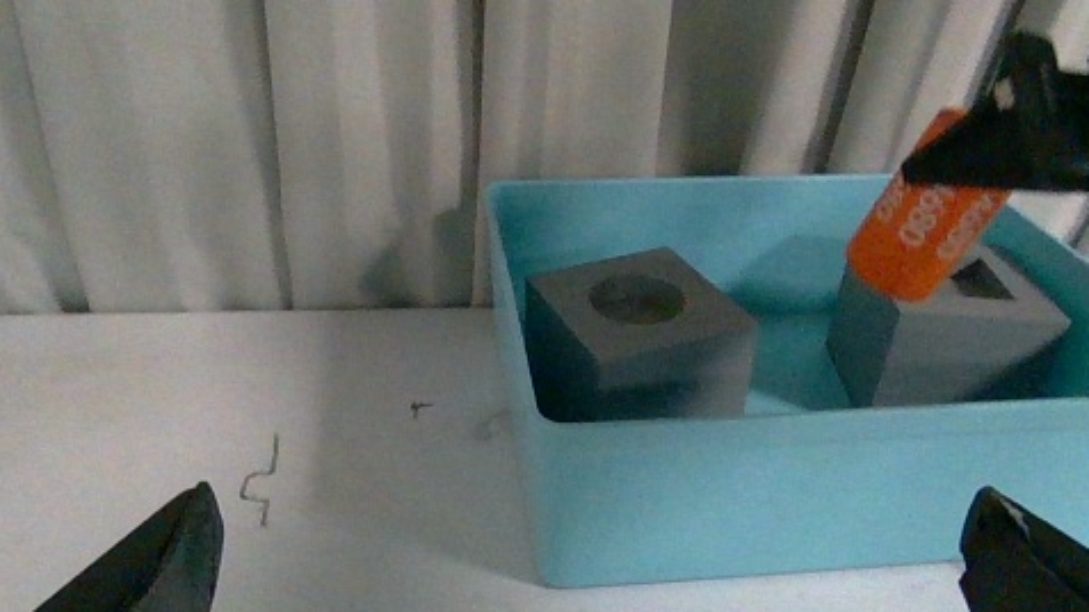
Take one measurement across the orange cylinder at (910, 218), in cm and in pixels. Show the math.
Actual span ≈ 4.5 cm
Endpoints: (879, 197), (962, 254)
Apparent span = √((962 − 879)² + (254 − 197)²) = 101 px
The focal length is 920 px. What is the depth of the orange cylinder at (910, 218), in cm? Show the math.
Distance from the camera = focal length × actual span / apparent span = 920 × 4.5 / 101 = 41.0 cm
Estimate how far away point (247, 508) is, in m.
0.47
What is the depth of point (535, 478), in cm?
38.7
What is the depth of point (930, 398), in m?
0.50
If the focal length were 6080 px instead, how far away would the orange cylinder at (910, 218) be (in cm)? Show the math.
Distance from the camera = focal length × actual span / apparent span = 6080 × 4.5 / 101 = 270.9 cm
